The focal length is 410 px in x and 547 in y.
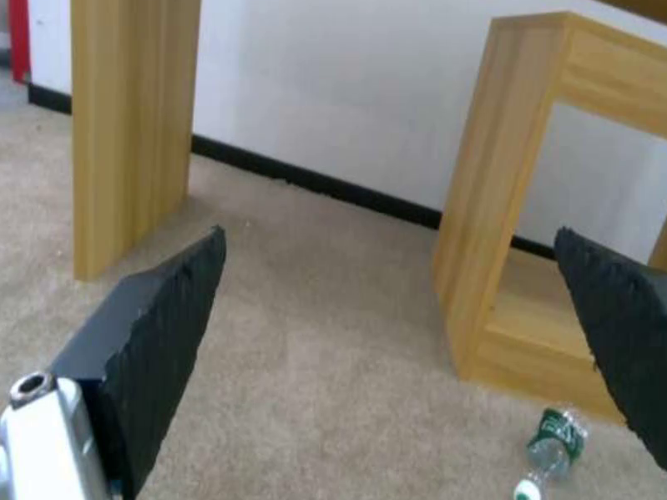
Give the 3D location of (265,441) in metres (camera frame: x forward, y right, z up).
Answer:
(0.535, -0.087, -0.188)

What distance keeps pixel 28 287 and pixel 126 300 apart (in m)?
0.732

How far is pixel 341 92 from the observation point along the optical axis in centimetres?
120.4

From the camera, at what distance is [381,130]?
4.017ft

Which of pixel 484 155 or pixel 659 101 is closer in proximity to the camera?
pixel 659 101

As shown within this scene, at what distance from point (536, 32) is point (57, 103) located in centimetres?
135.8

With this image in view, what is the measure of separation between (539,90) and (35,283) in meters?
0.827

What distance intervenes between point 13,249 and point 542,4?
1.297m

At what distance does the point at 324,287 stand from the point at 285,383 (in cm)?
26.1

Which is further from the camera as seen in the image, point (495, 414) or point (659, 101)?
point (495, 414)

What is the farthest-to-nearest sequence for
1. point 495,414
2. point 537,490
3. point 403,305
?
point 403,305 > point 495,414 > point 537,490

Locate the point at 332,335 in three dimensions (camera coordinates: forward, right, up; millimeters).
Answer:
(744, -1, -117)

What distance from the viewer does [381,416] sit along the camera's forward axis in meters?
0.616

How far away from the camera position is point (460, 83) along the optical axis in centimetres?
116.8

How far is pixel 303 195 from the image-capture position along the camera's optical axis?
123.5 centimetres

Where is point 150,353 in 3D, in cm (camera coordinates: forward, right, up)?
(7.9, -3.4, -1.5)

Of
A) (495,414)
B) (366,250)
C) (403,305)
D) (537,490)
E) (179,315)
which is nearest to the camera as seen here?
(179,315)

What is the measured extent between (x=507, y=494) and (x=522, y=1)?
0.986m

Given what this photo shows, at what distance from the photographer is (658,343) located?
0.084 meters

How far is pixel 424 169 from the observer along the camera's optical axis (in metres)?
1.245

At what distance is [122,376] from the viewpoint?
6.9 cm

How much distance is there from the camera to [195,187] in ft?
3.566

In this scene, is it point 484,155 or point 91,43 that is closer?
point 91,43
